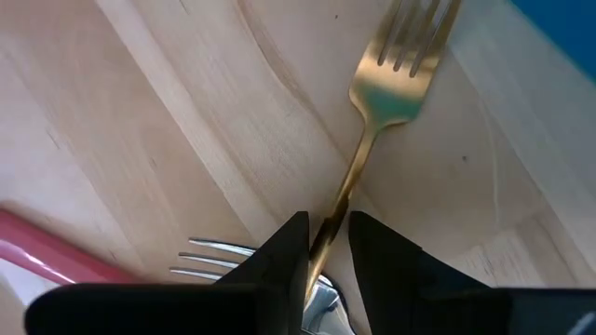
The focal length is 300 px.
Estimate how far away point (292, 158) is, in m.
0.104
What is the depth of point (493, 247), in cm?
9.7
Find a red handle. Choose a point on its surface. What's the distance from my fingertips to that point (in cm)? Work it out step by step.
Where the fingertips would meet: pixel (328, 223), depth: about 11.0 cm
Red handle: pixel (56, 256), depth: about 11.7 cm
Forward = object depth - fingertip depth = 11.7 - 11.0 = 0.7 cm
Right of the fingertips: about -10.6 cm
Down from the fingertips: about 1.5 cm
Distance = sqrt(forward^2 + right^2 + down^2) = sqrt(0.7^2 + (-10.6)^2 + 1.5^2) = 10.7 cm
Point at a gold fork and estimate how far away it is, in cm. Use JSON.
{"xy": [386, 84], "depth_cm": 9.5}
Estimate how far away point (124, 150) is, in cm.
11.3
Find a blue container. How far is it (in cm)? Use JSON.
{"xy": [559, 27], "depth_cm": 8.5}
